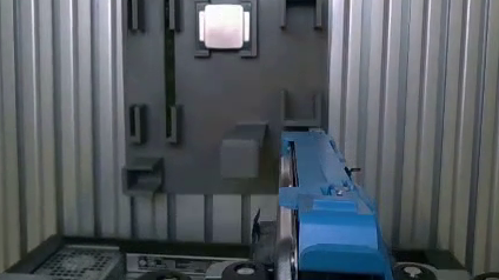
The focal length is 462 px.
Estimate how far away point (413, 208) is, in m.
0.482
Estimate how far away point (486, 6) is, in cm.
46.7
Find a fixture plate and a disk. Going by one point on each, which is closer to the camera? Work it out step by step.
Fixture plate: at (226, 117), depth ≈ 46.8 cm
Disk: at (326, 211), depth ≈ 10.6 cm
Comparison: 10.6 < 46.8
Answer: disk
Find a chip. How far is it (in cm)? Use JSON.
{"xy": [224, 26], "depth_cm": 44.6}
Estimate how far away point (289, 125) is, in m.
0.430
